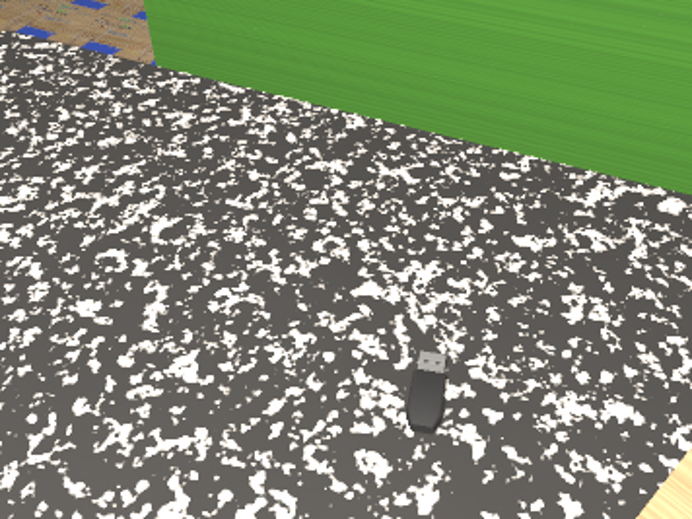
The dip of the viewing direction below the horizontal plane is 43°.
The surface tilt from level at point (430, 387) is 1°.
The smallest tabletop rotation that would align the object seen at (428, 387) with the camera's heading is 13°.
